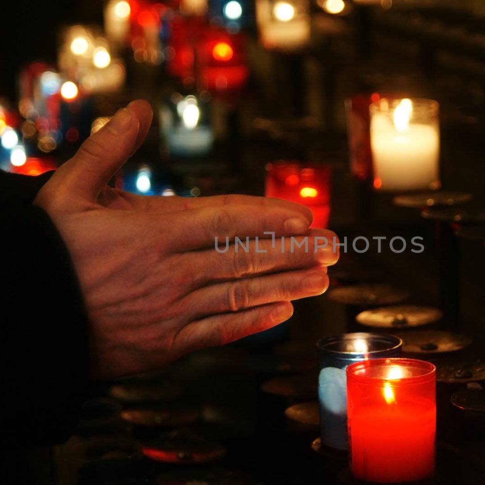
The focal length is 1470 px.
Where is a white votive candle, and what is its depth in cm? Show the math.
Pixel: (405, 144)
Edges: (403, 99), (407, 190)
Apparent span = √((407 - 403)² + (190 - 99)²) = 91 px
True span ≈ 7.1 cm
Depth = focal length · true span / apparent span = 1470 · 7.1 / 91 = 114.7 cm
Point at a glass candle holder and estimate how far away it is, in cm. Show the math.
Pixel: (337, 377)
Edges: (321, 441), (363, 332)
Apparent span = √((363 - 321)² + (441 - 332)²) = 117 px
True span ≈ 7.0 cm
Depth = focal length · true span / apparent span = 1470 · 7.0 / 117 = 87.9 cm
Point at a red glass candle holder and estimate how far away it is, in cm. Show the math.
Pixel: (361, 132)
Edges: (357, 178), (365, 94)
Apparent span = √((365 - 357)² + (178 - 94)²) = 84 px
True span ≈ 7.2 cm
Depth = focal length · true span / apparent span = 1470 · 7.2 / 84 = 126.0 cm
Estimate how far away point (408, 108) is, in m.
1.15
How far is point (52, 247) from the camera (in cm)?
79.8
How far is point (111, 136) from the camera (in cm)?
84.1
